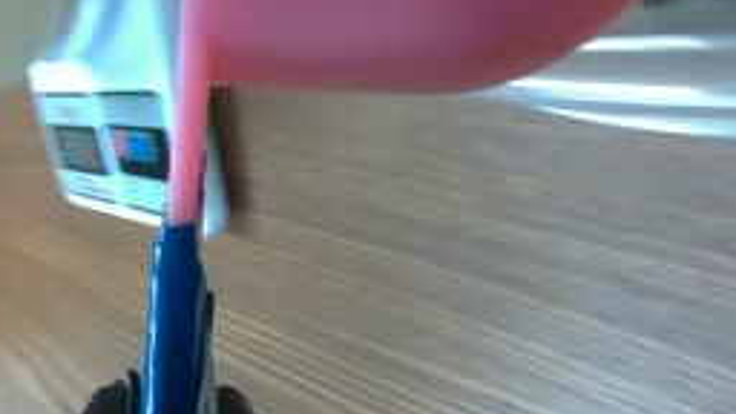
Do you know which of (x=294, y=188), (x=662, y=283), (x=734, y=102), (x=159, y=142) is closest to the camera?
(x=734, y=102)

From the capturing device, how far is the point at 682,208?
22.1 centimetres

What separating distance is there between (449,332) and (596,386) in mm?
50

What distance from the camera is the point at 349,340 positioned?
1.096ft

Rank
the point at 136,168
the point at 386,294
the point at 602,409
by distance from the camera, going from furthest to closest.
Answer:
1. the point at 136,168
2. the point at 386,294
3. the point at 602,409

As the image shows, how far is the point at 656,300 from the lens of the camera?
0.233 meters

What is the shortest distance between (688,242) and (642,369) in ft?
0.119

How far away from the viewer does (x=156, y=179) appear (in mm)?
384

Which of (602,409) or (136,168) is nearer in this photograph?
(602,409)

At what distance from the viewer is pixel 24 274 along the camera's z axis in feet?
2.057

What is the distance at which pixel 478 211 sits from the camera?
0.882ft

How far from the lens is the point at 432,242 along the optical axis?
0.287m

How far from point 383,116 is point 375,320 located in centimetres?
7.1

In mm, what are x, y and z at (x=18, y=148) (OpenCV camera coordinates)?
(-226, -36, 577)

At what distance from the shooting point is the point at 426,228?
288mm

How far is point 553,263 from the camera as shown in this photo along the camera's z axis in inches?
10.00

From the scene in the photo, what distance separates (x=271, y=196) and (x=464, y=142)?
104 millimetres

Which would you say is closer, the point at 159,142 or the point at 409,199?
the point at 409,199

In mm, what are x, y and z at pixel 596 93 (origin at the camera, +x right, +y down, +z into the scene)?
(51, -27, 229)

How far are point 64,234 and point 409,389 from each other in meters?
0.300

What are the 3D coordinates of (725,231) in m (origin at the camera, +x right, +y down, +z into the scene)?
(0.072, 0.004, 0.215)

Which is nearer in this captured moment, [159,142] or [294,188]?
[294,188]

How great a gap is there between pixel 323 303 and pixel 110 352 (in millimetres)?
233
